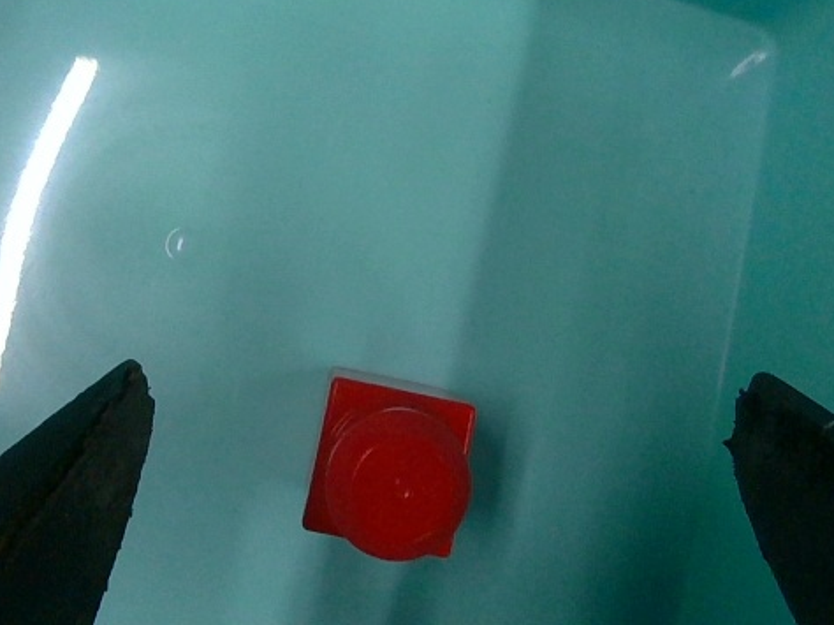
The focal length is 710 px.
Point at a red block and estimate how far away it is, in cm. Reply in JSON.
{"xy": [391, 479], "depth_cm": 12.3}
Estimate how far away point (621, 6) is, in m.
0.204
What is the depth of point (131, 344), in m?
0.185
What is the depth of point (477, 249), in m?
0.193
